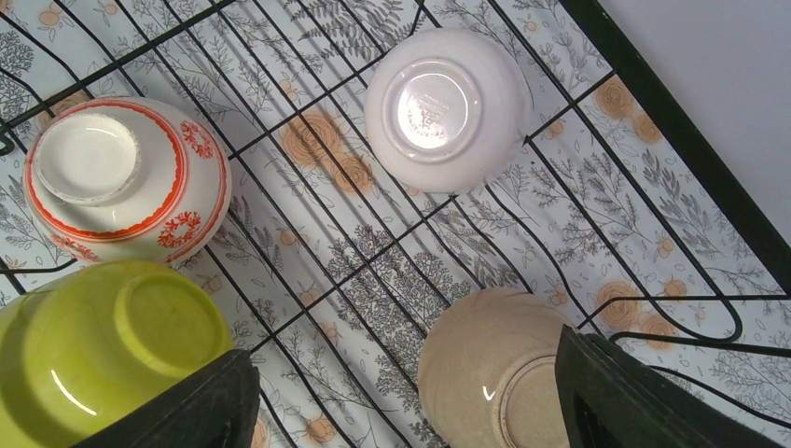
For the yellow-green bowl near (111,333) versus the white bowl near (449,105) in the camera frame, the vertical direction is down.
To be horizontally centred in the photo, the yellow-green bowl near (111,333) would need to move right.
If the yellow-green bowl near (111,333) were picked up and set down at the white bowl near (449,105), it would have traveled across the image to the right.
